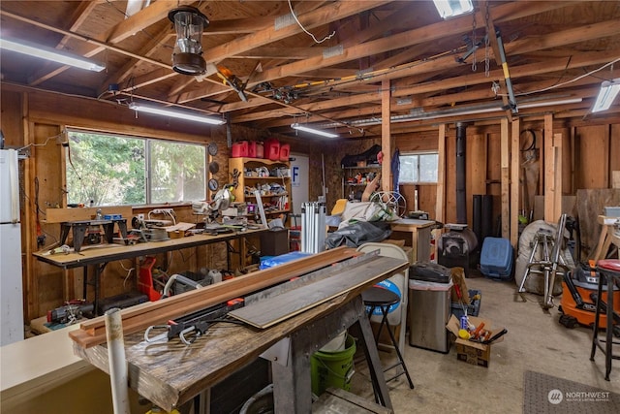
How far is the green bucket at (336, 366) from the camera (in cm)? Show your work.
Edge pixels: (347, 335), (347, 390)
True span ≈ 35.4 cm
Apparent span = 390 - 335 = 55 px
Focal length ≈ 330 px
Distance = focal length × true span / apparent span = 330 × 35.4 / 55 = 212.4 cm
